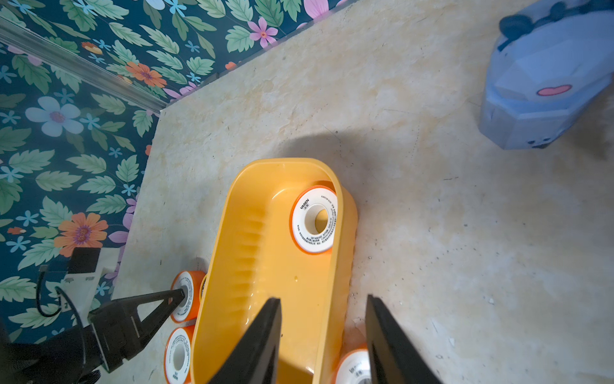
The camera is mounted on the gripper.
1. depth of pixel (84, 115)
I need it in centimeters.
55.7 centimeters
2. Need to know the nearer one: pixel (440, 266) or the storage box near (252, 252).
Pixel (440, 266)
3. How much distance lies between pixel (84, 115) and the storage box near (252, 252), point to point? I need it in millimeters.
634 millimeters
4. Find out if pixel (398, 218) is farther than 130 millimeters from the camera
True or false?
True
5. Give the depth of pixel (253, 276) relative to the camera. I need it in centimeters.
28.9 centimeters
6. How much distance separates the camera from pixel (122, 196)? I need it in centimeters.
61.3 centimeters
